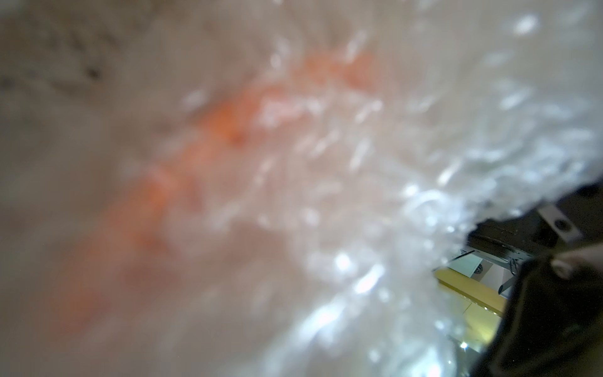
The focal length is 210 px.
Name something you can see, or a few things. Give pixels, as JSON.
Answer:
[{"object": "orange plate", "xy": [225, 120]}]

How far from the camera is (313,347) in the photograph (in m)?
0.05

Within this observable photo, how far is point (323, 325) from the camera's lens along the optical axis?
1.89 inches

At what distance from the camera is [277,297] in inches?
1.73
